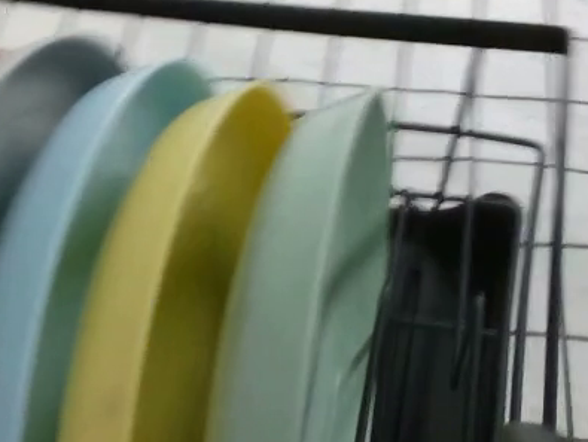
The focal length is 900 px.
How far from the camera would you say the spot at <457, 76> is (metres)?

0.520 metres

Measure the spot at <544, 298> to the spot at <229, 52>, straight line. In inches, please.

8.9 inches

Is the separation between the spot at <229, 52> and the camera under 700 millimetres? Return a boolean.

True

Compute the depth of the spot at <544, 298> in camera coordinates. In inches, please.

16.4 inches

